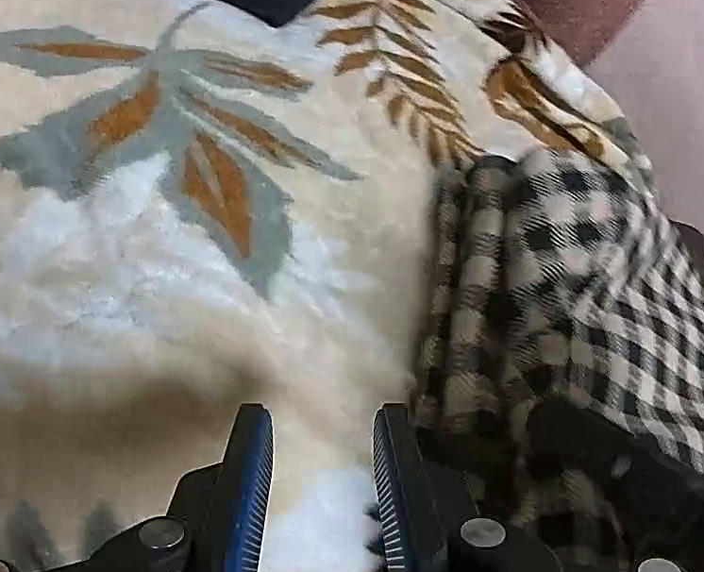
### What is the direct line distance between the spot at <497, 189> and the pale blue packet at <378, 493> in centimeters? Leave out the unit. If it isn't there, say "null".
null

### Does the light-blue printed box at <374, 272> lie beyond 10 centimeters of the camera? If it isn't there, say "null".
null

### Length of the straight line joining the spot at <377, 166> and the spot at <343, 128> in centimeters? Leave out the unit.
2.4

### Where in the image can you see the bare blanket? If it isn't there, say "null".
<3, 253>

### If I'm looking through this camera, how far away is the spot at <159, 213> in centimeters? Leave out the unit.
17.4

